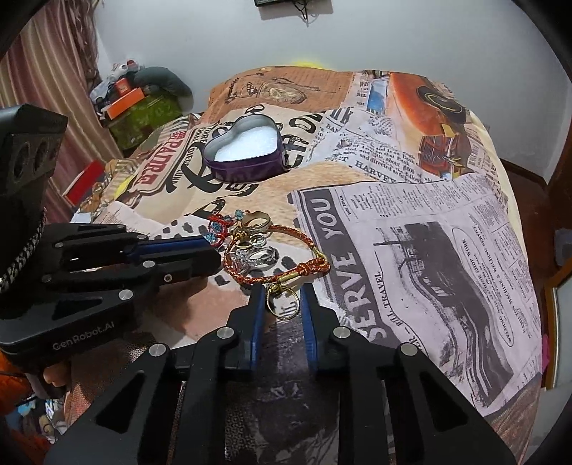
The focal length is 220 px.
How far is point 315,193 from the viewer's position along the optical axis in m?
0.19

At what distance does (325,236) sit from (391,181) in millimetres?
115

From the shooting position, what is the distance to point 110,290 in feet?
0.25

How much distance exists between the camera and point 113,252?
113mm

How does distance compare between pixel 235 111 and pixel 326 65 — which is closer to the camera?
pixel 235 111

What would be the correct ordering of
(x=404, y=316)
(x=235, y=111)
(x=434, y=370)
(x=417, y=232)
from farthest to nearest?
(x=235, y=111) → (x=417, y=232) → (x=404, y=316) → (x=434, y=370)

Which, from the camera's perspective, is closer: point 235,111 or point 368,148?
point 368,148

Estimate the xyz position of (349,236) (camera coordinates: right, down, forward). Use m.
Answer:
(0.051, 0.000, 0.155)

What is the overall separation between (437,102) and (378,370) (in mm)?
618

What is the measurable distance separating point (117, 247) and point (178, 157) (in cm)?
23.9

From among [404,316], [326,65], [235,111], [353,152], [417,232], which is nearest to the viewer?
[404,316]

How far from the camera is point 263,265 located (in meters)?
0.14

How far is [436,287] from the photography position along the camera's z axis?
0.417 feet

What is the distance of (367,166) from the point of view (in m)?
0.21

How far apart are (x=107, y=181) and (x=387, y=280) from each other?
3.528 ft

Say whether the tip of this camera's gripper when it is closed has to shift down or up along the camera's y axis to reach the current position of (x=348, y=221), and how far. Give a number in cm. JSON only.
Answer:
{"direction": "up", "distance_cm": 4.8}

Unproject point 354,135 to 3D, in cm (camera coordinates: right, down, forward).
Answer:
(11.8, -15.9, 30.6)

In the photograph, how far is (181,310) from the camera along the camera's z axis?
117mm

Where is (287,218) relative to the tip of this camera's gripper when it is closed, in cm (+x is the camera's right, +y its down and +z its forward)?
(0.5, -5.1, 3.8)

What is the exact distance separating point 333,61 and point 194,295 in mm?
1386

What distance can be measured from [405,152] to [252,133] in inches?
8.01

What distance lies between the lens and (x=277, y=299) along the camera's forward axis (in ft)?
0.40

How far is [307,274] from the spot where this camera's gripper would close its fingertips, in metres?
0.02

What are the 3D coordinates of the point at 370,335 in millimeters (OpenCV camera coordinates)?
(48, 52, 100)

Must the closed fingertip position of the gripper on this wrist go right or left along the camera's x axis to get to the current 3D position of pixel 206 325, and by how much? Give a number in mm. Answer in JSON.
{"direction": "left", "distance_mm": 41}

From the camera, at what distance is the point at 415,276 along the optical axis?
13.5 cm

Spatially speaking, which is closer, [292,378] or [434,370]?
[434,370]
